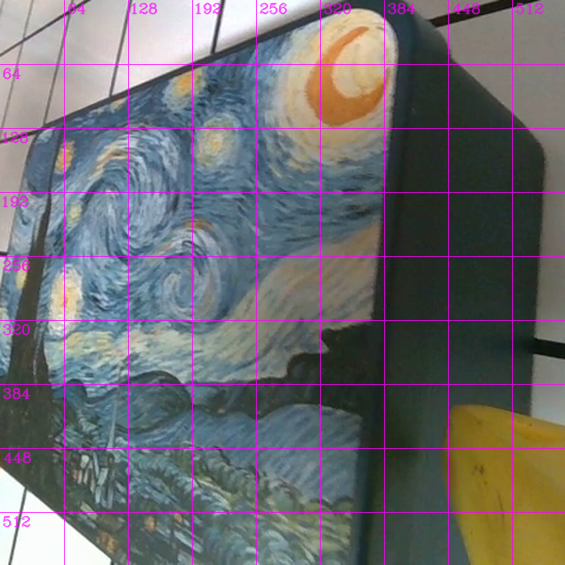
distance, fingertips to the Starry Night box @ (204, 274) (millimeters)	42
